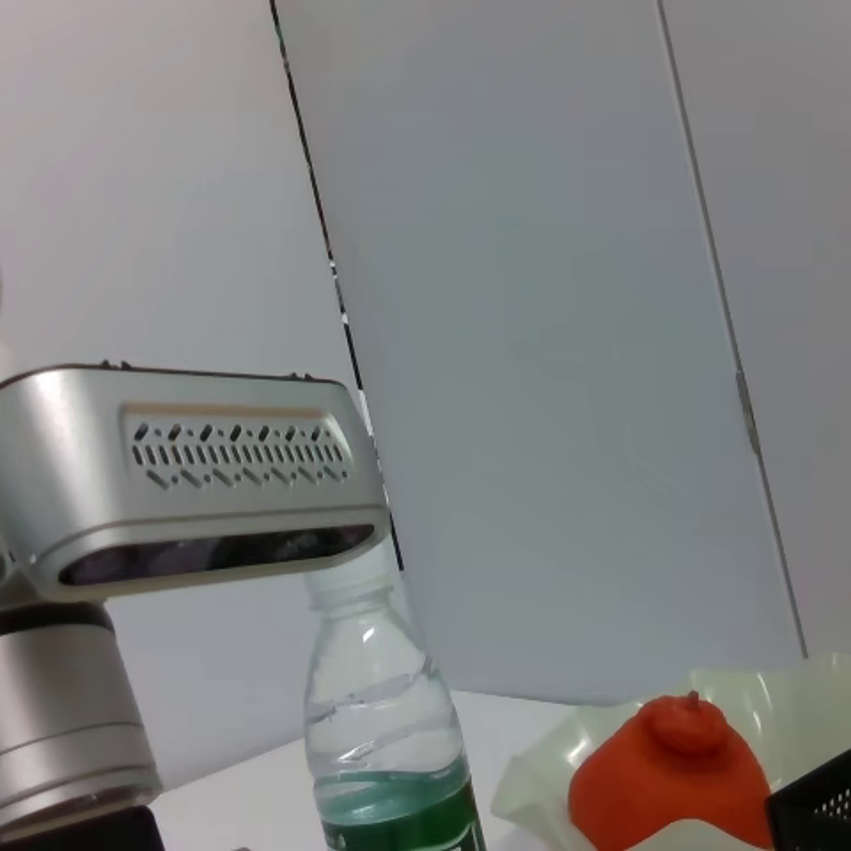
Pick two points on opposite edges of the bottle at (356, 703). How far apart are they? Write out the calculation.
Physical size ≈ 5.5 cm
Edge pixels: (305, 714), (445, 686)
Size in pixels = √((445 - 305)² + (714 - 686)²) = 143 px
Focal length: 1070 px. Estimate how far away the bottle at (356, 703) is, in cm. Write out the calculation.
Depth = focal length · physical size / size in pixels = 1070 · 5.5 / 143 = 41.2 cm
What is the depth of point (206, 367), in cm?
87.4
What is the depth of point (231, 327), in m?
0.890
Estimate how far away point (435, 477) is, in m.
0.890
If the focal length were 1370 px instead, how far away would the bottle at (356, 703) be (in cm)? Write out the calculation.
Depth = focal length · physical size / size in pixels = 1370 · 5.5 / 143 = 52.7 cm
